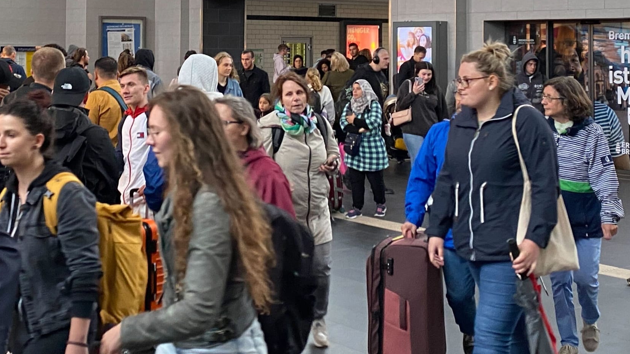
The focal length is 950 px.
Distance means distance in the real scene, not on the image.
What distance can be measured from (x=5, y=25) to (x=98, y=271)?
62.4 ft

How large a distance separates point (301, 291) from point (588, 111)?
313 cm

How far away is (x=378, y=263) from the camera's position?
5.31 meters

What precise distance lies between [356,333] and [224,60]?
447 cm

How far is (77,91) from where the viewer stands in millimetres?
5465

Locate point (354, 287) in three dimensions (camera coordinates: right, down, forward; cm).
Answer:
(32, 91, 779)

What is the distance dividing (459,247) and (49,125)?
191 centimetres

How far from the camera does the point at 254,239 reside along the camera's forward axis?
9.35ft

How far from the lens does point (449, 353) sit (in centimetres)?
599

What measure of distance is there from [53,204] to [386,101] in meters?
11.2

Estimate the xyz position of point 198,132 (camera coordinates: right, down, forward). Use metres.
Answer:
(-0.35, -0.14, 2.89)

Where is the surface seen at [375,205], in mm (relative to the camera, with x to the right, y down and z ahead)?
(781, 369, 12231)

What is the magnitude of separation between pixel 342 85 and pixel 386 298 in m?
11.4

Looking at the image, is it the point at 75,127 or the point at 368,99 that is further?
the point at 368,99

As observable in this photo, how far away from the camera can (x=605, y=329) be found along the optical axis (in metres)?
6.50

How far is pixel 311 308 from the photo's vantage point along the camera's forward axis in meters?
3.49

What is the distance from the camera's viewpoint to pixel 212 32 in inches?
859

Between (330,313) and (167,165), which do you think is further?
(330,313)

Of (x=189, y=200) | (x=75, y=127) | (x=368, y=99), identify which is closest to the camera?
(x=189, y=200)

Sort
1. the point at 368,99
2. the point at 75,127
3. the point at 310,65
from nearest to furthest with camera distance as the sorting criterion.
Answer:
the point at 75,127 → the point at 368,99 → the point at 310,65

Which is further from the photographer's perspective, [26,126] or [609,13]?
[609,13]

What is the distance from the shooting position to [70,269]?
354 centimetres

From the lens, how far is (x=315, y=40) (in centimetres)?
2617
